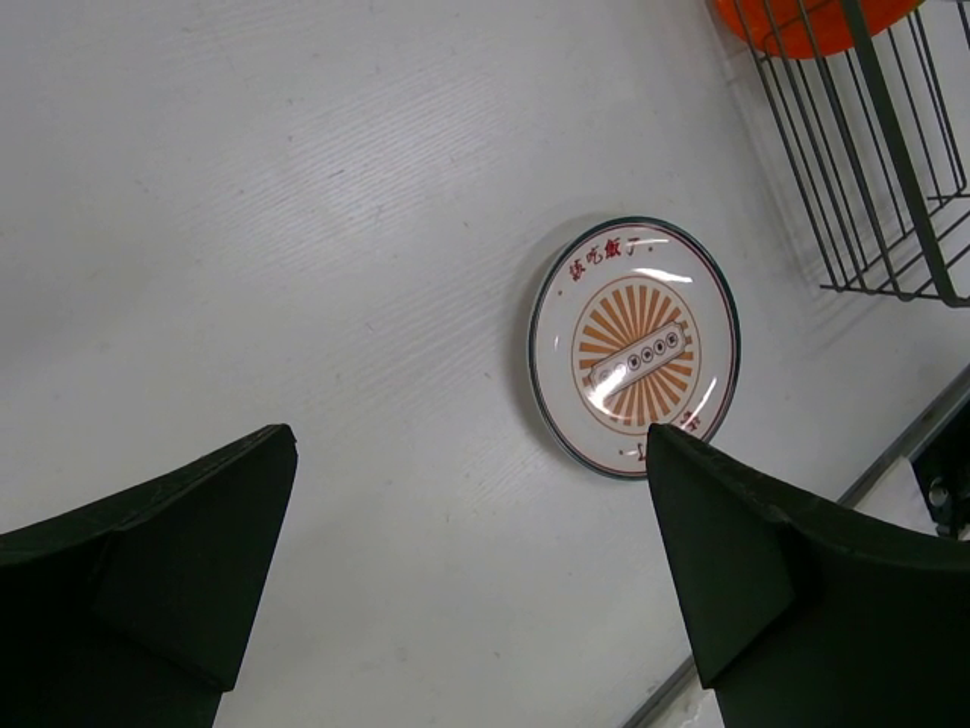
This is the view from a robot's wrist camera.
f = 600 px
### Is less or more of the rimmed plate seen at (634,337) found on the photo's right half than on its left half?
More

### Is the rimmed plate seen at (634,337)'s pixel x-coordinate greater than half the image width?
Yes

